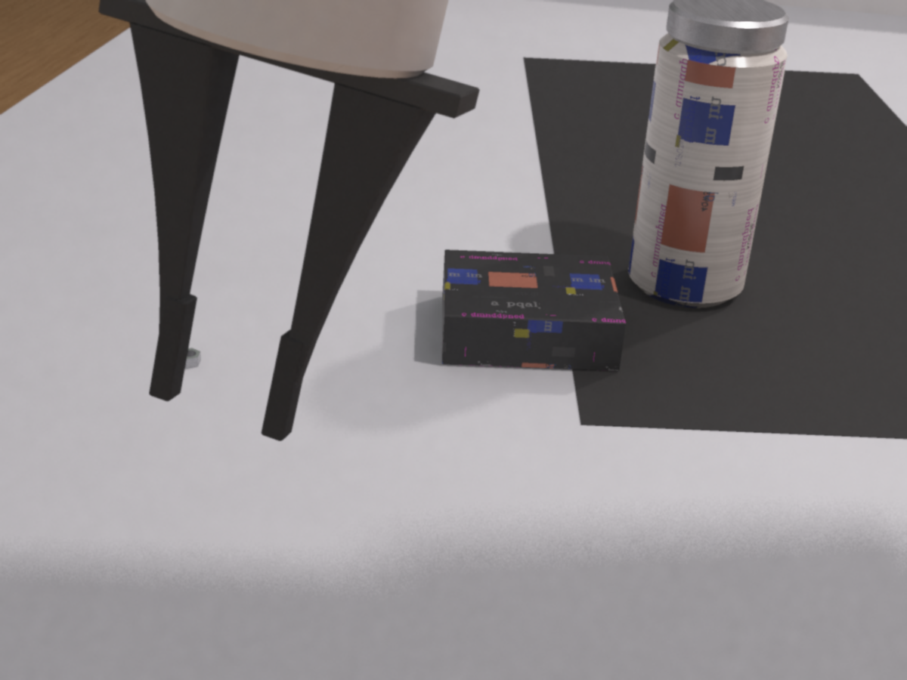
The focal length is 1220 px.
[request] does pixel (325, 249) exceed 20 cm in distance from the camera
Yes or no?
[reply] yes
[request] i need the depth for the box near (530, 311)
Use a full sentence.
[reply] The z-distance from the camera to the box near (530, 311) is 57.7 cm.
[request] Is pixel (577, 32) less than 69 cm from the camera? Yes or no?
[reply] no
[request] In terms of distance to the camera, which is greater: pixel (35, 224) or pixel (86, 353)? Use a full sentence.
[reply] Of pixel (35, 224) and pixel (86, 353), the camera is farther from pixel (35, 224).
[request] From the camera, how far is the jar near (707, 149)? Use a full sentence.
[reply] The z-distance from the camera to the jar near (707, 149) is 59.8 cm.
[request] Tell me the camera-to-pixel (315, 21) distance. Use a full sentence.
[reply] The camera sees pixel (315, 21) at a depth of 28.0 cm.
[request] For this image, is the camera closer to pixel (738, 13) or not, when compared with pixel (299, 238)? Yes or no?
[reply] yes
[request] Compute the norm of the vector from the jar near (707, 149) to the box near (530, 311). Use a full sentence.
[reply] Measured point to point, the jar near (707, 149) and the box near (530, 311) are 12.0 cm apart.
